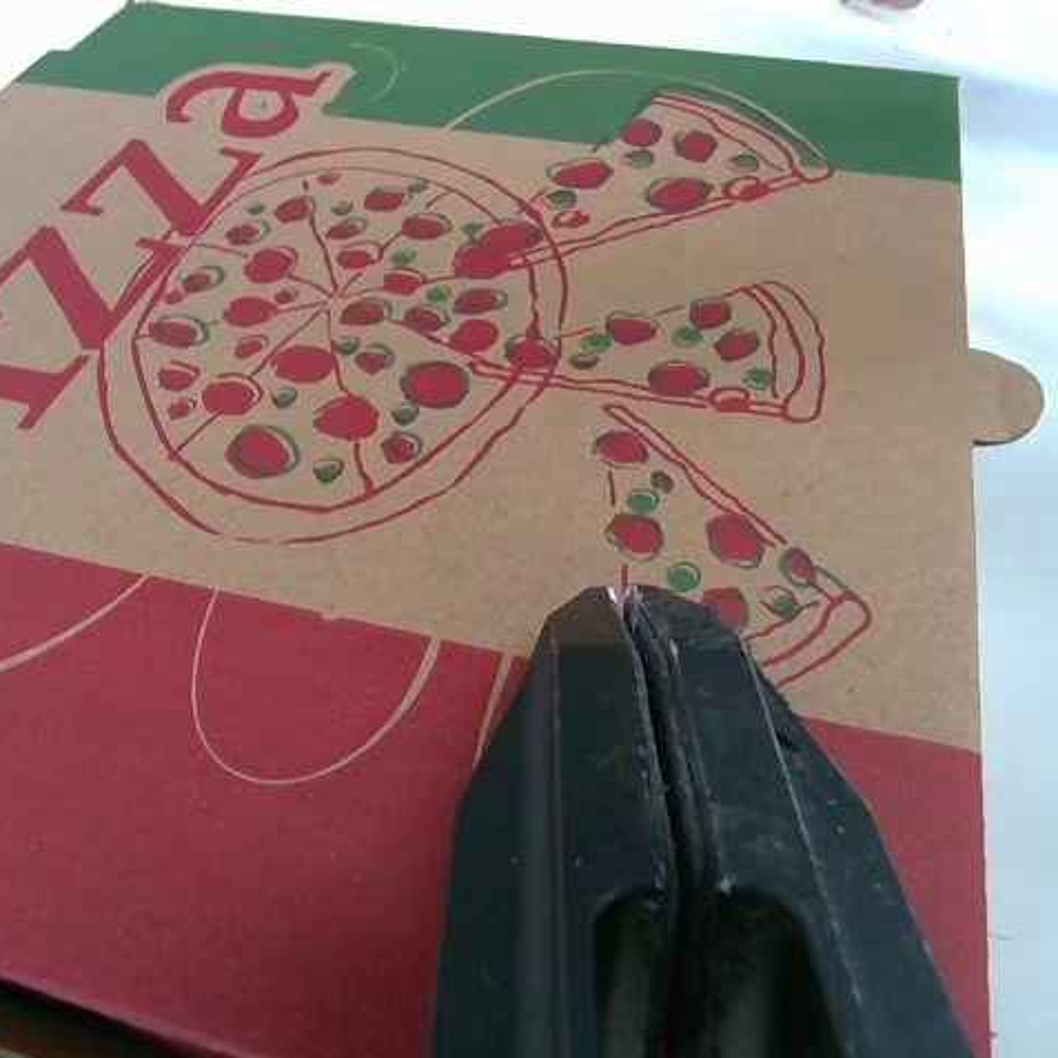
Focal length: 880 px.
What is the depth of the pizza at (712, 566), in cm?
11.8
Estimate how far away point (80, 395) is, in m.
0.138
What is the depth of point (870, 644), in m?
0.102
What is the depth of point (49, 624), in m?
0.109
